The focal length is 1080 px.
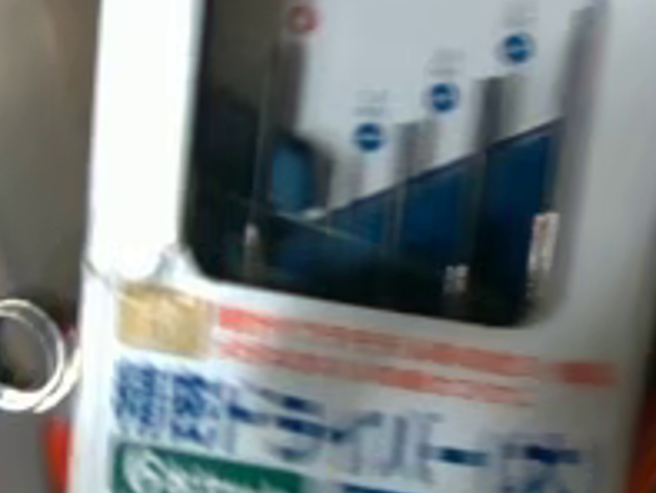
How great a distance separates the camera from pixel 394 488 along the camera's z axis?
5.52 inches

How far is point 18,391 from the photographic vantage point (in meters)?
0.201

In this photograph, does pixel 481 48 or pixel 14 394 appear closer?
pixel 481 48

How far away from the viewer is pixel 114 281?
0.140 meters

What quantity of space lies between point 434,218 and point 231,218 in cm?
2.5

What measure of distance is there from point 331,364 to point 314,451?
1.2 centimetres

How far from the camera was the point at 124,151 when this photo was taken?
0.445 feet

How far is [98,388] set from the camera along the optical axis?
145mm

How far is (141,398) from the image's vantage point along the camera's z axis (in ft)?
0.471

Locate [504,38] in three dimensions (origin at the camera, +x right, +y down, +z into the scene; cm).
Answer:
(2.0, -2.4, 12.2)

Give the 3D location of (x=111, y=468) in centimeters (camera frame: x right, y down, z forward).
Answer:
(-2.9, 3.0, 14.7)

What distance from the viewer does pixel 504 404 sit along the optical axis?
0.134 metres

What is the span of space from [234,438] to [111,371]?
19 mm

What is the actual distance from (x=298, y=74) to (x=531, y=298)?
0.126 feet

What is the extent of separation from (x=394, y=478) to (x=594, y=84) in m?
0.056

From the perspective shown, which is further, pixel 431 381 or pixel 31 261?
pixel 31 261

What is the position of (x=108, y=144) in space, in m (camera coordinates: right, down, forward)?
(-0.028, -0.013, 0.136)

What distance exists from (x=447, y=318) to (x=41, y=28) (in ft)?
0.306

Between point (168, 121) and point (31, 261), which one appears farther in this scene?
point (31, 261)

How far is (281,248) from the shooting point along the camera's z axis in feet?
0.443

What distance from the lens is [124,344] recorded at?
5.60 inches
